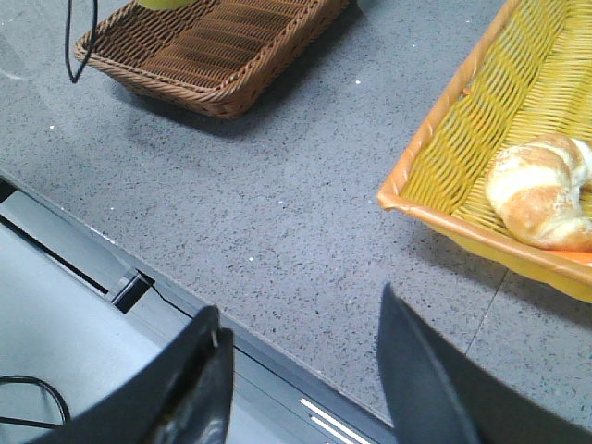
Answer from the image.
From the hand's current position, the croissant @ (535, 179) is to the right.
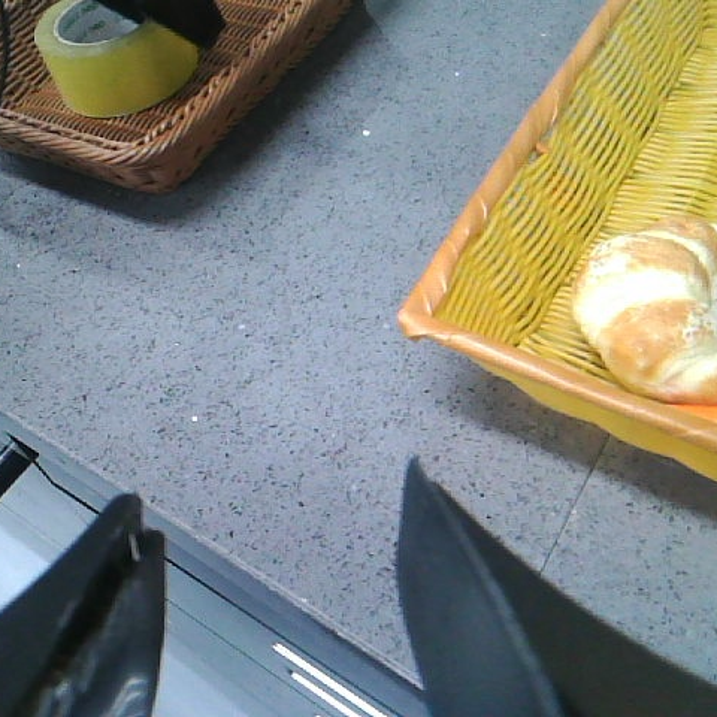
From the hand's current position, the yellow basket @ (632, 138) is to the right.
